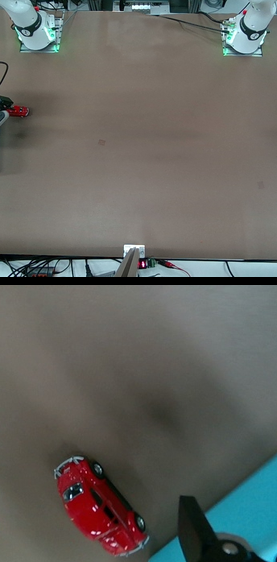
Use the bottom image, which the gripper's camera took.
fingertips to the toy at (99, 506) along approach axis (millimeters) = 119
